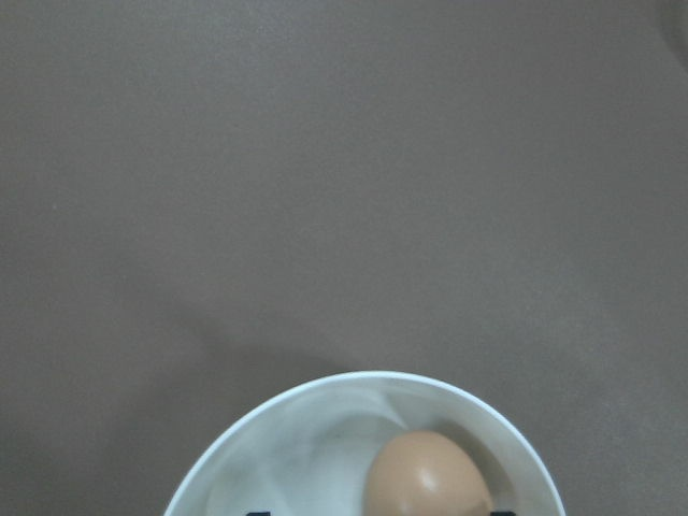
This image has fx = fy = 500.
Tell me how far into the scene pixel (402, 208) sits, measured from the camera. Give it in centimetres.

about 19.3 centimetres

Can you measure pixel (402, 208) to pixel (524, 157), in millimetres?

about 56 millimetres

